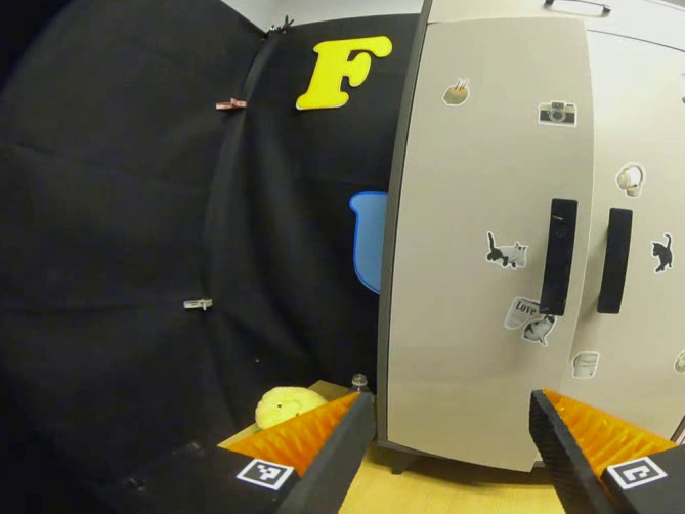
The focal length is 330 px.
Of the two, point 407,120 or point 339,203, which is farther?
point 339,203

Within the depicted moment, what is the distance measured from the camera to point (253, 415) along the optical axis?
1.048 m

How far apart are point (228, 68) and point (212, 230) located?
2.008ft

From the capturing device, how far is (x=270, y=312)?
1.014 metres

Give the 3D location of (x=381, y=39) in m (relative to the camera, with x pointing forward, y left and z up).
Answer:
(0.837, -0.058, 0.788)

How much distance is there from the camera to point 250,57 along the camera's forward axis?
0.954 meters

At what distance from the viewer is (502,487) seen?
416mm

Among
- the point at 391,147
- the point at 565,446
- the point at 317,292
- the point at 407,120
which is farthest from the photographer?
the point at 317,292

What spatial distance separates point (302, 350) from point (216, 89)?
0.972 m

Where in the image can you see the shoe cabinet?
[491,209]

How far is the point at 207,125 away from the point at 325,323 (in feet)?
2.534

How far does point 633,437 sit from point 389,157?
845 millimetres

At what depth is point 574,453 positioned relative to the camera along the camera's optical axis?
2.72 inches

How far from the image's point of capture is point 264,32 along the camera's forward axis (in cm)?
95.7

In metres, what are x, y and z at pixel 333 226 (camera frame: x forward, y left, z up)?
(0.903, 0.027, 0.093)

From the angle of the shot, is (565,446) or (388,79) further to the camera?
(388,79)

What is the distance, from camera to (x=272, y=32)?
98.1cm

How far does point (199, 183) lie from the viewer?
3.053 ft
